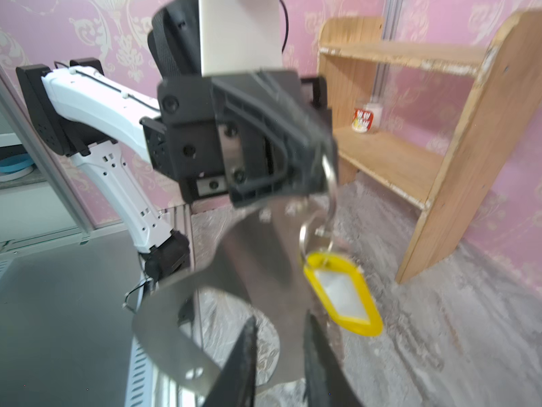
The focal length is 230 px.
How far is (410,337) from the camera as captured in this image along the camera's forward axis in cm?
44.4

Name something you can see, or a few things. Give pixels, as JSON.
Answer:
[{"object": "keyring", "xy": [345, 294]}]

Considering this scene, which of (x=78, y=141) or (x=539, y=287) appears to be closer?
(x=78, y=141)

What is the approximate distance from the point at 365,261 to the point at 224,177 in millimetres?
545

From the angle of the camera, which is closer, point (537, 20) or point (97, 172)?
point (537, 20)

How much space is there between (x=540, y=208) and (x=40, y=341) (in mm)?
1080

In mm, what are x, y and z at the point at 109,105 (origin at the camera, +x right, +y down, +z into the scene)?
(-189, -108, 275)

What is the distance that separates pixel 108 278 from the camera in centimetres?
59.3

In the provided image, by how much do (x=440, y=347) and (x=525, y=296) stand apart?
0.26 meters

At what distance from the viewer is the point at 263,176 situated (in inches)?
4.69

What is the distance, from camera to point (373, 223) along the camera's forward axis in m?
0.69

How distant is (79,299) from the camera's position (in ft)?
1.81

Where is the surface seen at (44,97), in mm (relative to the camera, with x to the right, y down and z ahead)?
(-287, -127, 299)

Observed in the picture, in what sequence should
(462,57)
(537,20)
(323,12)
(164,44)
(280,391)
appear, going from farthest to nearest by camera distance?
1. (323,12)
2. (280,391)
3. (462,57)
4. (537,20)
5. (164,44)

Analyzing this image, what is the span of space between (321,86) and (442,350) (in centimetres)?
52.1

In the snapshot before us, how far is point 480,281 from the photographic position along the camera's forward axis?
52.3cm

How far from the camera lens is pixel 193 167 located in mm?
133

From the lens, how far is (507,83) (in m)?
0.30
